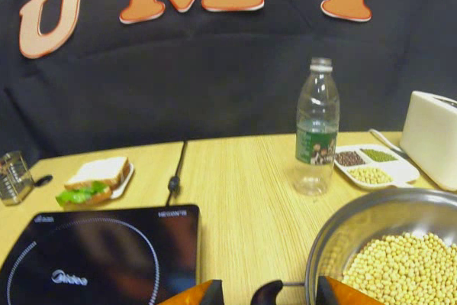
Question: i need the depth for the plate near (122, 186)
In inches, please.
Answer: I'd say 16.0 in.

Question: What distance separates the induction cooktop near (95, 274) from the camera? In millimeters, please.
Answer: I'd estimate 186 mm.

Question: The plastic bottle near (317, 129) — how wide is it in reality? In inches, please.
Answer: Somewhere near 2.4 in.

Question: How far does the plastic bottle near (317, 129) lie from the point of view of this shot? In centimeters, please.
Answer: 32.9 cm from the camera.

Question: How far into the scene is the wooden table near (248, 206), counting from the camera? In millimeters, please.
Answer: Roughly 373 mm.

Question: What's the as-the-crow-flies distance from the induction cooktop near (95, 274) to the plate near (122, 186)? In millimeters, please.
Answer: I get 257 mm.

